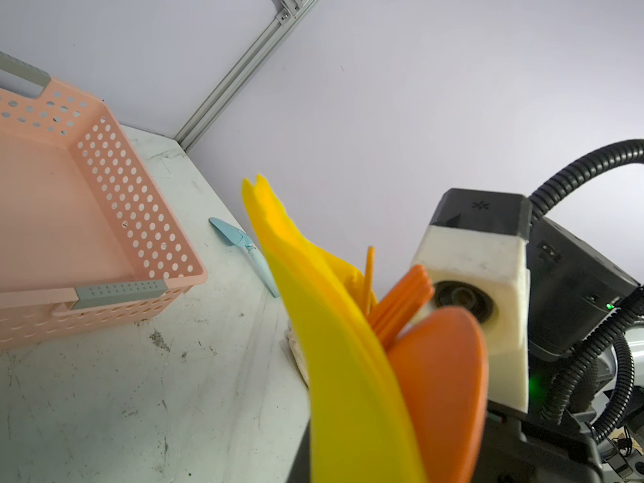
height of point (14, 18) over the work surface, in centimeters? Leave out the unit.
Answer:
8.0
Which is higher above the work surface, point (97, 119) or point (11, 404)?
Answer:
point (97, 119)
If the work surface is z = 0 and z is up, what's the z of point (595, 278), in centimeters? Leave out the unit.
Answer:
35.1
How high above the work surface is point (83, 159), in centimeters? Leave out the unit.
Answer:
1.7
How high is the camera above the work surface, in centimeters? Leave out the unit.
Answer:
30.6
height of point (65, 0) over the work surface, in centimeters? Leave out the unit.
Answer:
13.1
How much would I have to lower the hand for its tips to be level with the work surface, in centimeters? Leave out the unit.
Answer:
25.5
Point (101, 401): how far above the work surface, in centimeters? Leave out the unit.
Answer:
0.0
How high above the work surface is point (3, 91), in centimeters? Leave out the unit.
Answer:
5.1
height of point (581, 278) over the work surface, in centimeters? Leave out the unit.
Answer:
34.6
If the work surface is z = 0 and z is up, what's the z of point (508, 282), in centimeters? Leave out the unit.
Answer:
31.3
